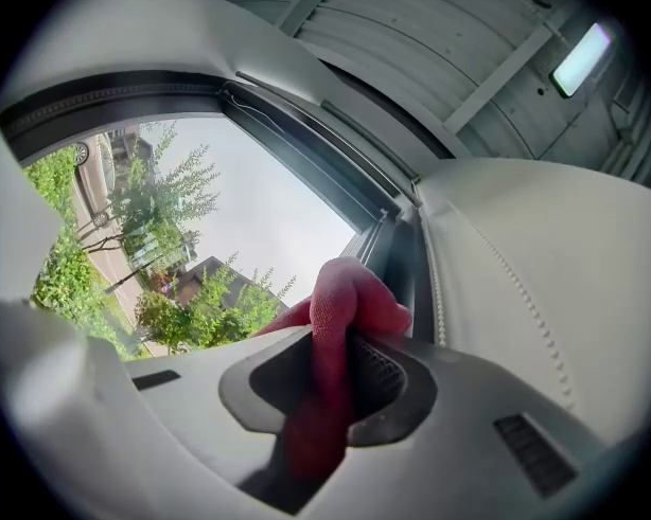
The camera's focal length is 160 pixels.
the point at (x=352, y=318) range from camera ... 97 mm
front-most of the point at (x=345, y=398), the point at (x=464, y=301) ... The point at (x=345, y=398)
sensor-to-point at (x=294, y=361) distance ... 78 mm
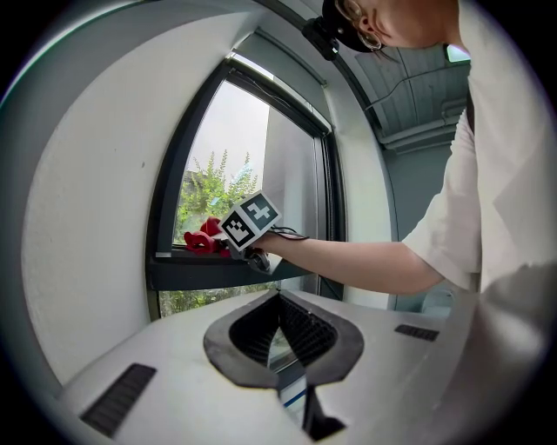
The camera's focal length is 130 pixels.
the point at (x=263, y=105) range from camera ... 542 mm
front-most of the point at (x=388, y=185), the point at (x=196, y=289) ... The point at (x=196, y=289)
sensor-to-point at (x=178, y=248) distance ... 251 mm
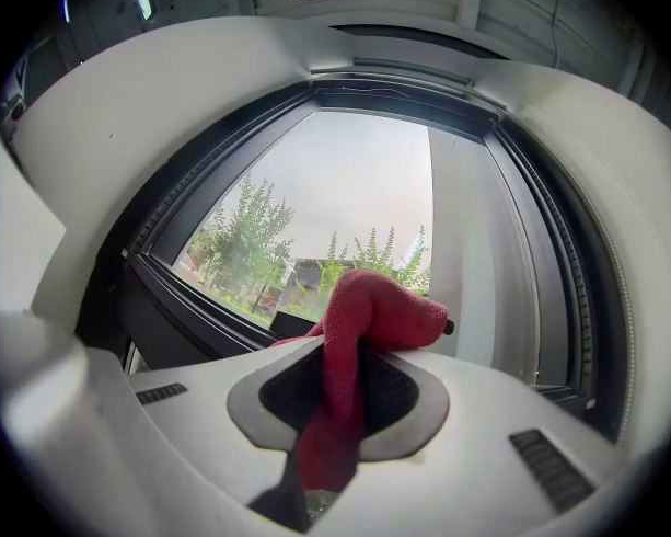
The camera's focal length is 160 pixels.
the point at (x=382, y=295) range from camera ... 95 mm
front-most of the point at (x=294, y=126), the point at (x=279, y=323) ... The point at (x=279, y=323)
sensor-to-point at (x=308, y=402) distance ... 79 mm
